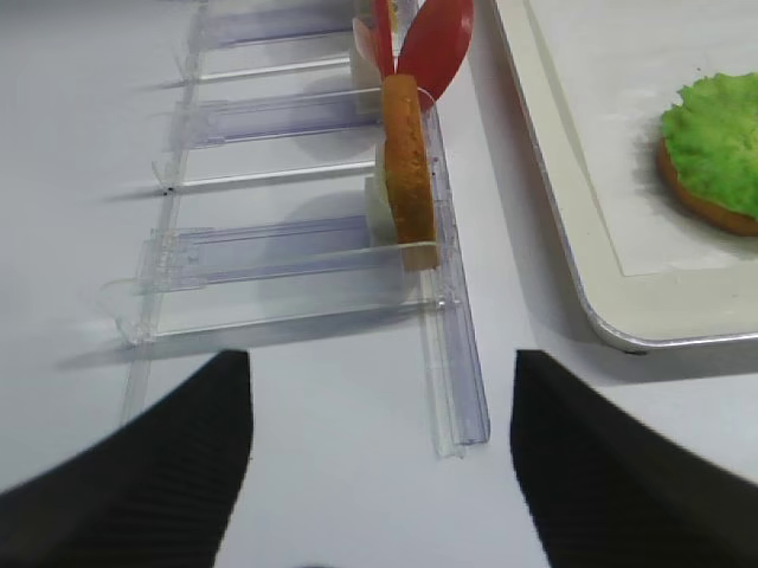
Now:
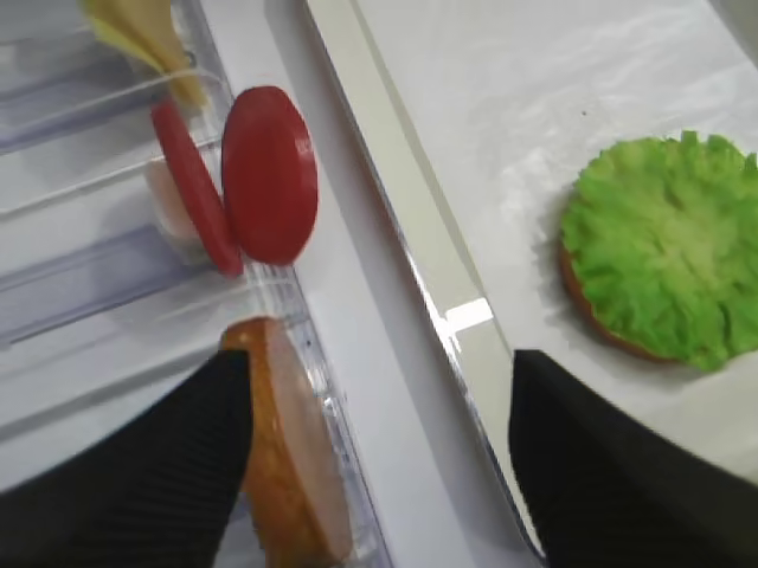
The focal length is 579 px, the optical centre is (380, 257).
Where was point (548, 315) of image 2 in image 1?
[639, 188]
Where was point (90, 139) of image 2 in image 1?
[313, 39]
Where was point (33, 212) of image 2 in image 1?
[263, 72]
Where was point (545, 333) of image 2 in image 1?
[632, 199]
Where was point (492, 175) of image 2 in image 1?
[610, 96]
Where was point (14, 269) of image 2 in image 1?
[241, 100]
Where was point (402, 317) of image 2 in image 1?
[512, 173]
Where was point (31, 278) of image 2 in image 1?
[250, 106]
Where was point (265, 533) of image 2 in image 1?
[394, 158]
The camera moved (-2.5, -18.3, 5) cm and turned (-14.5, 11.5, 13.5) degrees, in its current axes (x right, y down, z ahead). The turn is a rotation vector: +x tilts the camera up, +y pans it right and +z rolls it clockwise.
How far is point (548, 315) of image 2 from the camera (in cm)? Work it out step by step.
In image 1: (639, 188)
Lens distortion: small
Corrected for the turn = (639, 188) rotated by (14.5, -11.5, -13.5) degrees = (483, -5)
Shift in y = -5 - 315 = -320 px
Pixels from centre = -5 - 257 = -262 px
Depth = (focal length * move down - pixels from centre * move ahead) / shift = (579 * (-18.3) - (-262) * 5) / (-320) = (-10595.7 - (-1310)) / (-320) = -9285.7 / (-320) = 29.0 cm
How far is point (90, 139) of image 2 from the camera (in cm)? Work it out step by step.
In image 1: (313, 39)
Lens distortion: small
Corrected for the turn = (313, 39) rotated by (14.5, -11.5, -13.5) degrees = (92, -126)
Shift in y = -126 - 139 = -265 px
Pixels from centre = -126 - 257 = -383 px
Depth = (focal length * move down - pixels from centre * move ahead) / shift = (579 * (-18.3) - (-383) * 5) / (-265) = (-10595.7 - (-1915)) / (-265) = -8680.7 / (-265) = 32.8 cm
